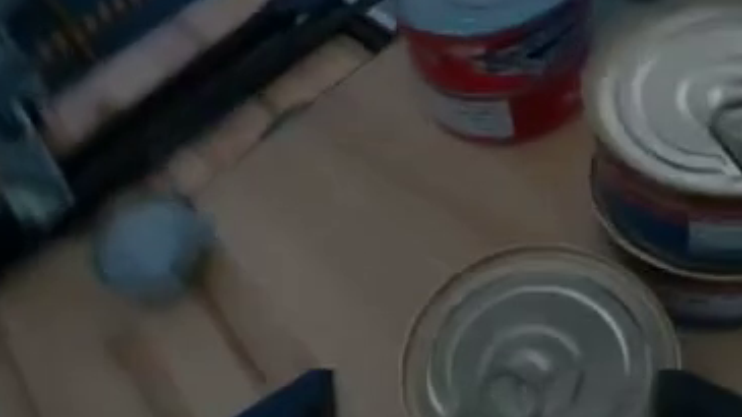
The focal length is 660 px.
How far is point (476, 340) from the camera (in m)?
0.217
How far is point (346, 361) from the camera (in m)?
0.269
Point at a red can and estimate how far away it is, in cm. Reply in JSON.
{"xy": [495, 17], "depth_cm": 25.4}
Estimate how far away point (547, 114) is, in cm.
28.8
